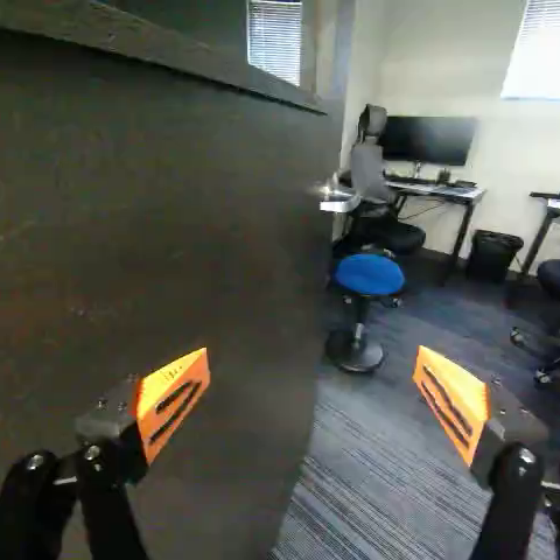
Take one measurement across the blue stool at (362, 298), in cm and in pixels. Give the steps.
Actual size ~ 60.3 cm
Opposite edges: (343, 369), (375, 254)
Apparent size = sqrt((375 - 343)**2 + (369 - 254)**2) = 119 px
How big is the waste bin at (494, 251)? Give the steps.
Actual size ~ 41.8 cm
Opposite edges: (488, 281), (499, 233)
Apparent size = sqrt((499 - 488)**2 + (281 - 233)**2) = 49 px
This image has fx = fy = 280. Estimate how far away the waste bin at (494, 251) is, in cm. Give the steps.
Distance = focal length * actual size / apparent size = 280 * 41.8 / 49 = 238.9 cm
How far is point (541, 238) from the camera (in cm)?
213.5
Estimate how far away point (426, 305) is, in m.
2.11
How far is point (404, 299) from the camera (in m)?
2.17
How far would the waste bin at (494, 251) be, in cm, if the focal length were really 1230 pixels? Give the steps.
Distance = focal length * actual size / apparent size = 1230 * 41.8 / 49 = 1049.3 cm
